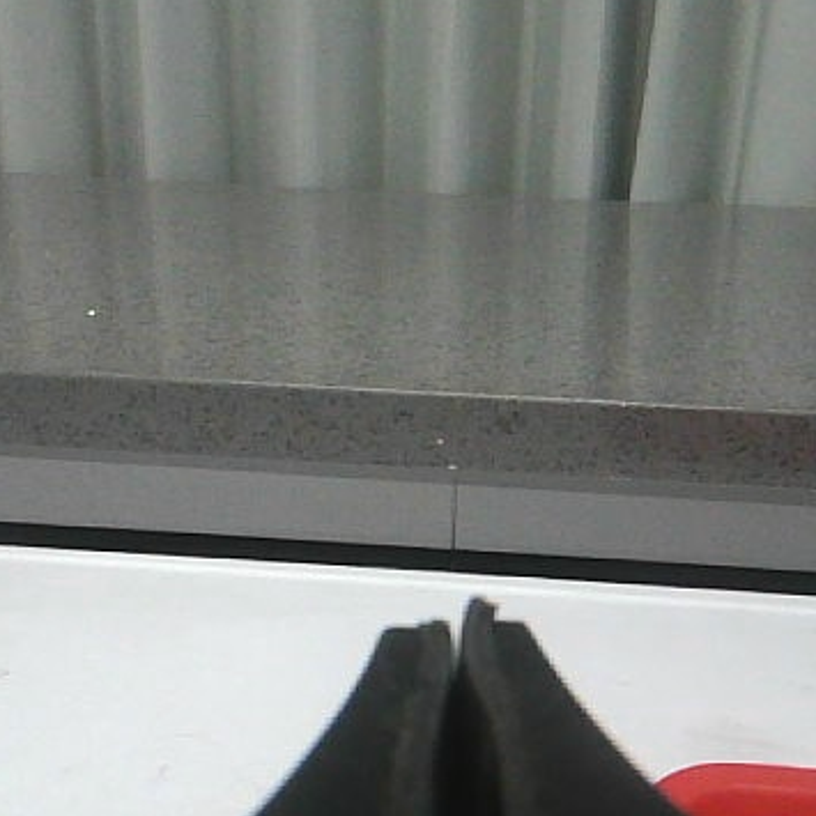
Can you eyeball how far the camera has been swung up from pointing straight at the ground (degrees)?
70

